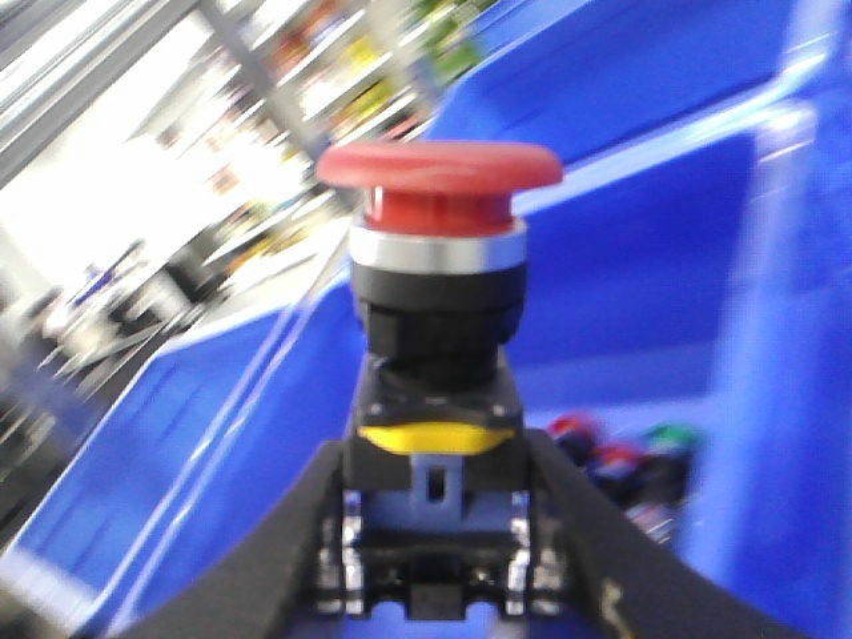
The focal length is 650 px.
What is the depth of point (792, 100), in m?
0.325
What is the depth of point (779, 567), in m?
0.222
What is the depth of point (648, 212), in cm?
39.5
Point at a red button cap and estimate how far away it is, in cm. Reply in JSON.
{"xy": [450, 189], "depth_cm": 8.7}
